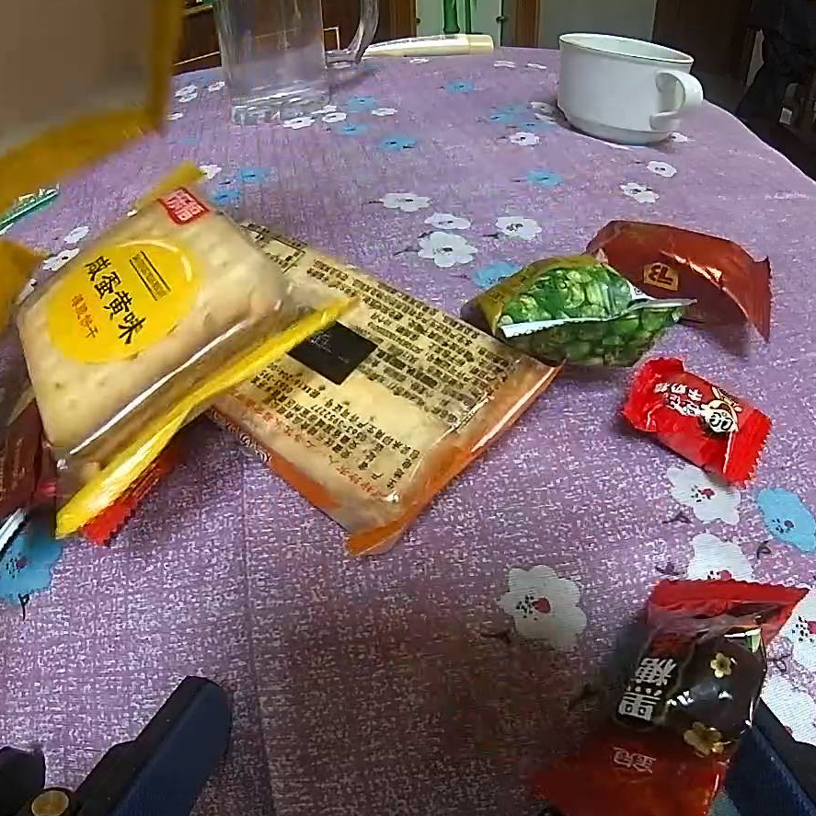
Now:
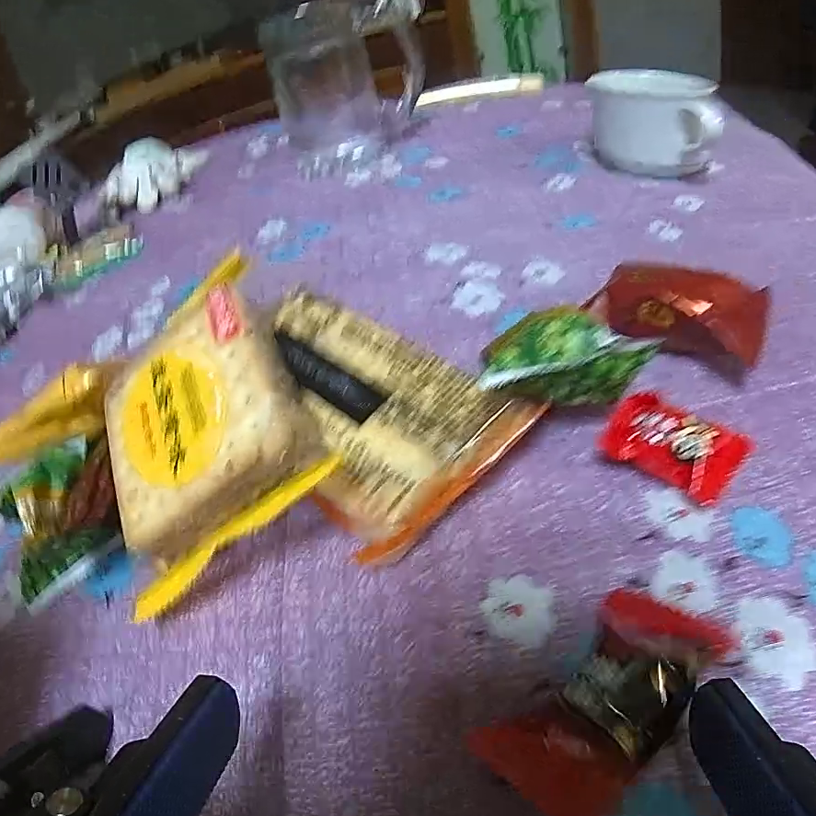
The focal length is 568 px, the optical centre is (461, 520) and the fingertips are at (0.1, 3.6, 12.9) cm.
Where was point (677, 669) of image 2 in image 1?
[740, 665]
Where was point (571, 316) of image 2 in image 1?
[589, 267]
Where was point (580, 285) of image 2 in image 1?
[560, 242]
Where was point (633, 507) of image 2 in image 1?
[655, 485]
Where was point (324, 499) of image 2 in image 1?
[295, 472]
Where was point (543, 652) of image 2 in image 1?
[577, 656]
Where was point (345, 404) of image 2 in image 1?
[318, 359]
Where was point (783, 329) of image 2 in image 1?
[774, 304]
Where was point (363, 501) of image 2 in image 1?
[355, 474]
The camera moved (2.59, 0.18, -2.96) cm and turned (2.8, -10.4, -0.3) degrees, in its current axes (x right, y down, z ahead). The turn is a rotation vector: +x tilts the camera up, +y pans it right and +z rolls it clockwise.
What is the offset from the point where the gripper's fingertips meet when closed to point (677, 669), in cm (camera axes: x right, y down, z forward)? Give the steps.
Match in image 1: (740, 665)
Lens distortion: too large to triangulate
Estimated depth ≈ 11.6 cm
Right of the camera ≈ 4.8 cm
Down from the camera ≈ 3.3 cm
Offset = (right, down, depth) - fingertips = (4.8, 3.3, 11.6) - (0.1, 3.6, 12.9) = (4.7, -0.3, -1.3) cm
Would the fingertips close on that exact spot? maybe
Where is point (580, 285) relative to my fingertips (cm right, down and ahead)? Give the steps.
Match in image 1: (560, 242)
Lens distortion: significant, but it mostly cancels in the depth
Corrected for the turn = (560, 242) rotated by (-2.8, 10.4, 0.3) degrees = (669, 264)
Parallax in x = 669 - 580 = 89 px
Pixels from centre = 669 - 461 = 208 px
Depth = (focal length * move right - pixels from centre * move ahead) / parallax = (568 * 2.59 - 208 * (-2.96)) / 89 = (1471.12 - (-615.68)) / 89 = 2086.8 / 89 = 23.4 cm
Right of the camera ≈ 5.4 cm
Down from the camera ≈ -10.6 cm
Offset = (right, down, depth) - fingertips = (5.4, -10.6, 23.4) - (0.1, 3.6, 12.9) = (5.3, -14.2, 10.5) cm
Would the fingertips close on that exact spot? no
